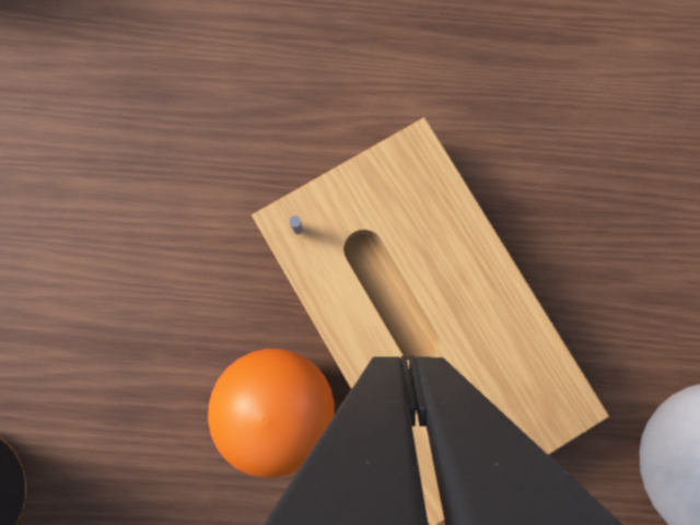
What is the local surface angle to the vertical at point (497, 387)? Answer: approximately 90°
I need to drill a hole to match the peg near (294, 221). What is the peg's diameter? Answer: approximately 0.004 m
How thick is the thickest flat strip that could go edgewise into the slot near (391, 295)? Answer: approximately 0.016 m
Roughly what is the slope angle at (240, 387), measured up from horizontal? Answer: approximately 38°
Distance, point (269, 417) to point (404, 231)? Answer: approximately 0.088 m
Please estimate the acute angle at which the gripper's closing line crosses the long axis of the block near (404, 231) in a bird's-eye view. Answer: approximately 59°
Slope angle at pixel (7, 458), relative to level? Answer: approximately 90°
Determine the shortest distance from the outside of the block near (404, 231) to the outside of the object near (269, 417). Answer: approximately 0.007 m
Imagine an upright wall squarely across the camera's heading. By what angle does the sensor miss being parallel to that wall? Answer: approximately 83°
